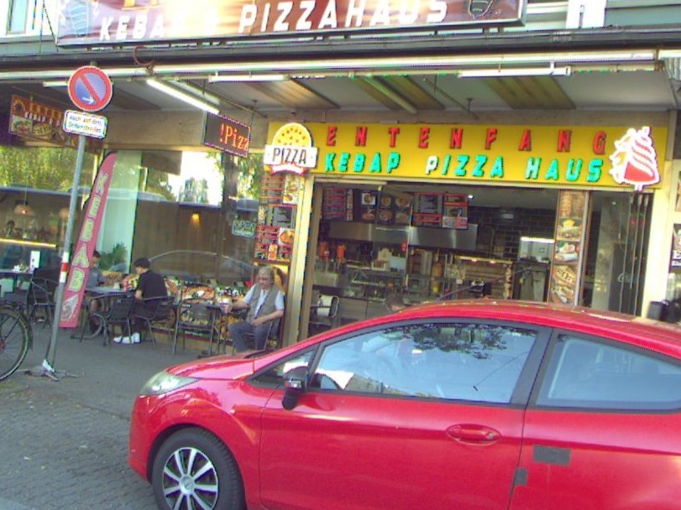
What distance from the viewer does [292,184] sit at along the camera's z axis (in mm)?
11163

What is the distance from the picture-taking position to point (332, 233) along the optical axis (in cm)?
1761

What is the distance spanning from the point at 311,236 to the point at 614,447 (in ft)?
25.1

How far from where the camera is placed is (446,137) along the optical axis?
10.2 m

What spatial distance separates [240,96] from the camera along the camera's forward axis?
10.9 meters

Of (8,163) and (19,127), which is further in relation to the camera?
(8,163)

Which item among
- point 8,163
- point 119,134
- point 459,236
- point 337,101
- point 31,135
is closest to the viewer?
point 337,101

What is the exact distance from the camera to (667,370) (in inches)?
151

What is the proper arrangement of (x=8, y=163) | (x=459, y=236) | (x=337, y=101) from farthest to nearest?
(x=8, y=163) > (x=459, y=236) > (x=337, y=101)

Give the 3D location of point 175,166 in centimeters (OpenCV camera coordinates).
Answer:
(-274, -141, 1361)

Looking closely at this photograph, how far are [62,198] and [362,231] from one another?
9512 mm

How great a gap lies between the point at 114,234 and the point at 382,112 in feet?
16.2

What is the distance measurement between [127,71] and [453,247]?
7537 millimetres

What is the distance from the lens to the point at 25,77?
414 inches

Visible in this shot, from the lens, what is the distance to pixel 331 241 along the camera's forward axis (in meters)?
17.5

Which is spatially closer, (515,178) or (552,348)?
(552,348)

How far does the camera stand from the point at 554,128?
9.62m

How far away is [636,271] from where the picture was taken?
9217 mm

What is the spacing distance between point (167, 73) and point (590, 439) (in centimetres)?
713

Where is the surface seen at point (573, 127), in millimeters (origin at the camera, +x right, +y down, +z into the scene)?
(2595, -1378, 9563)

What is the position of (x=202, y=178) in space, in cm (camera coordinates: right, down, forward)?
(-203, -108, 1203)

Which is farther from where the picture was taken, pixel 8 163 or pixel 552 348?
pixel 8 163

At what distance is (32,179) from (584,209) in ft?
51.7
